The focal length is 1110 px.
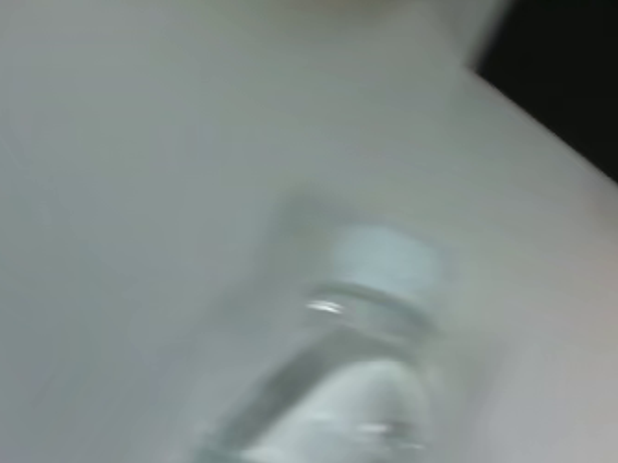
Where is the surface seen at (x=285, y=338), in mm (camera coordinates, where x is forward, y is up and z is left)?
(306, -29, 7)

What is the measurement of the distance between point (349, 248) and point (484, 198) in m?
0.04

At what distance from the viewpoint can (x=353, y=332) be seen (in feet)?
1.01

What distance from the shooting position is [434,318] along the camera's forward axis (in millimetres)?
312

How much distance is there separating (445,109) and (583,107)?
0.145ft

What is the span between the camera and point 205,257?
313mm

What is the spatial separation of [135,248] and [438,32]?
113 millimetres

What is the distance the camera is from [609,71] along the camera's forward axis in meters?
0.28

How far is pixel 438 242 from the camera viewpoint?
0.32 m

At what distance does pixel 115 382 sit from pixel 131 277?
0.03 meters

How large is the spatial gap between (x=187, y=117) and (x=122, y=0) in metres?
0.04

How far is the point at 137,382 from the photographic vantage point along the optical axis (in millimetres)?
300

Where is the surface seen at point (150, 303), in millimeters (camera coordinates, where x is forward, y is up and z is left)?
(307, -20, 44)

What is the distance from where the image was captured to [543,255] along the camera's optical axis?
0.32m

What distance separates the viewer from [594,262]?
1.050 feet

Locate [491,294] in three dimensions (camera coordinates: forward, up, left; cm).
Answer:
(31.5, -1.8, -5.1)

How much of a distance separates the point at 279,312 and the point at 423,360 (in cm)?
4.2

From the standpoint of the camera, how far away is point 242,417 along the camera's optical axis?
0.30 m
